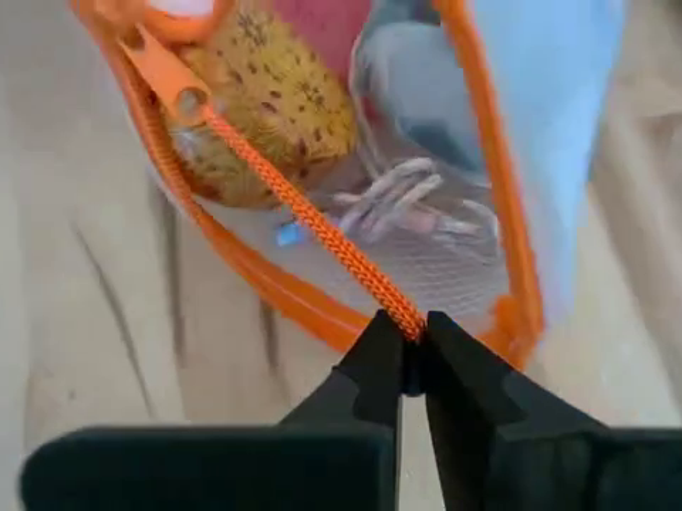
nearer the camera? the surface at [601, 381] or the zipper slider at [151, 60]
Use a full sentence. The nearer to the camera, of the surface at [601, 381] and the zipper slider at [151, 60], is the zipper slider at [151, 60].
